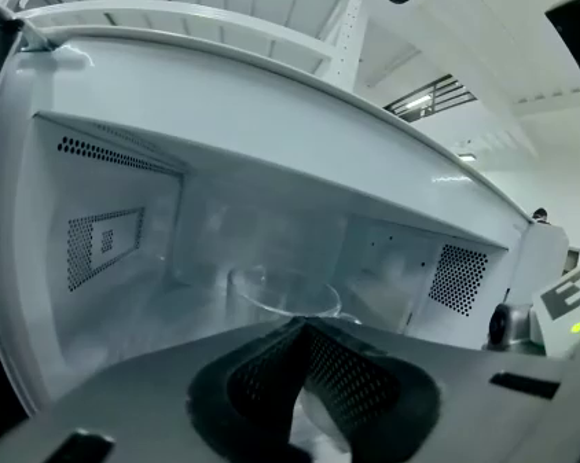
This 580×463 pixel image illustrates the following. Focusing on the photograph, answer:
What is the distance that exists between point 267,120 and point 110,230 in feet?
0.645

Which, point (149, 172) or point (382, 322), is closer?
point (149, 172)

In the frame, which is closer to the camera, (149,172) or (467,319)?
(467,319)

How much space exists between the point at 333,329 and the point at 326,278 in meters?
0.284

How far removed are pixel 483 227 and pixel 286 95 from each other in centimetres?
13.1

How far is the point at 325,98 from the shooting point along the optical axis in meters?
0.062

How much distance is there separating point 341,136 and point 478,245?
0.164m

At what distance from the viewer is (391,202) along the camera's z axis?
78 mm

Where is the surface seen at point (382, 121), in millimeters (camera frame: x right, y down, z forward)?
(35, -41, 68)

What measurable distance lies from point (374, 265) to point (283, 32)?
0.760 m

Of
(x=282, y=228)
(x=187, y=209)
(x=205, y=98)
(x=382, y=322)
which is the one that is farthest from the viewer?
(x=282, y=228)

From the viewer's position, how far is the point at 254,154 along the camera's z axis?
0.062 m

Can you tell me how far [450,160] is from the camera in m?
0.078

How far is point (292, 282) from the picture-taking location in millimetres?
361

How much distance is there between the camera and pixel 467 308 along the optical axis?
0.136 m

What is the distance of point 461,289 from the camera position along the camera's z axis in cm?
14.6

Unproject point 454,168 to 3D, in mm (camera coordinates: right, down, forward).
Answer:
(79, -30, 80)

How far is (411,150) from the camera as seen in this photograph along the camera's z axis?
2.88 inches

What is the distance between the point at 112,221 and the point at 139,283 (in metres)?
0.100

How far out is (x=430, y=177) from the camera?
7.9cm

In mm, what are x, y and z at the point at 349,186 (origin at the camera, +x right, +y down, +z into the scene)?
(22, -16, 72)

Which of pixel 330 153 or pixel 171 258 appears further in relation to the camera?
pixel 171 258

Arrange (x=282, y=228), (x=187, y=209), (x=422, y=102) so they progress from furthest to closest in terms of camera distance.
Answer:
(x=422, y=102) > (x=282, y=228) > (x=187, y=209)
